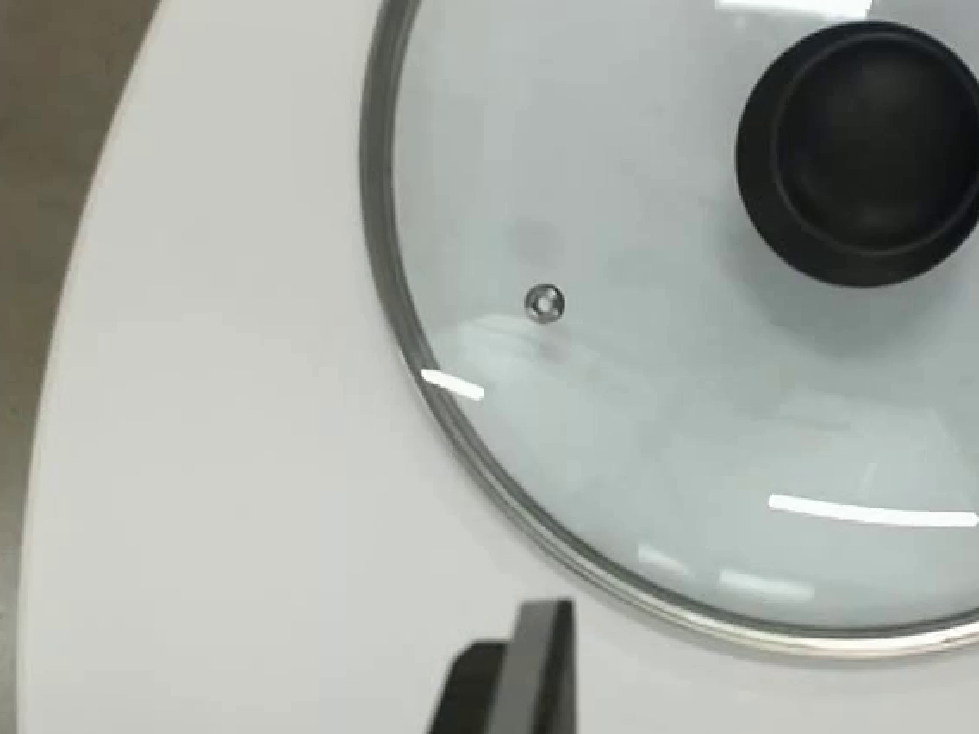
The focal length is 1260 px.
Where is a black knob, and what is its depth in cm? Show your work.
Position in the image: (864, 123)
Opposite edges: (866, 21), (866, 285)
Apparent size = 285 − 21 = 264 px
Actual size ≈ 5.6 cm
Distance = focal length × actual size ÷ apparent size = 1260 × 5.6 ÷ 264 = 26.7 cm
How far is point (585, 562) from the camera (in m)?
0.34
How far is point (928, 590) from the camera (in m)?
0.34
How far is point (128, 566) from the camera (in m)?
0.35
